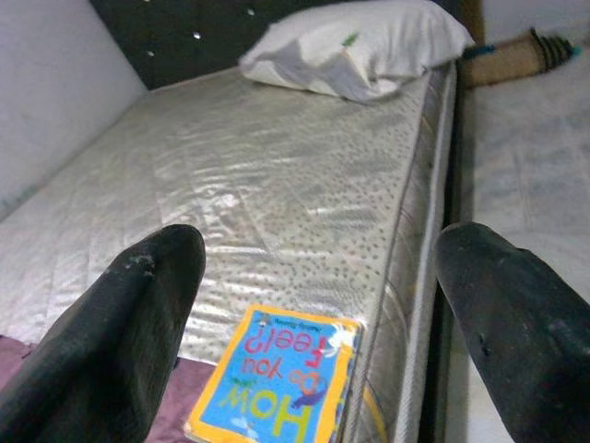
Q1. Which of the point at <296, 232> and the point at <569, 164> is the camera farther from?
A1. The point at <569, 164>.

Q2. Let me know the depth of the point at <375, 60>.
A2. Approximately 851 mm.

Q3. Calculate the distance from the point at <424, 272> to the point at <375, 60>.
A3. Approximately 524 mm.

Q4. Give me the range from the camera to the point at <552, 244>.
A4. Approximately 889 mm.

Q5. distance camera the point at <159, 351>
A5. Approximately 73 mm.

Q6. Check whether the distance from the camera to the point at <147, 154> exceeds 2000 mm.
A6. No.

Q7. The point at <424, 272> — depth?
A7. Approximately 574 mm.

Q8. Between the point at <552, 244> and the point at <147, 154>, what's the distance?
A8. Approximately 1141 mm.

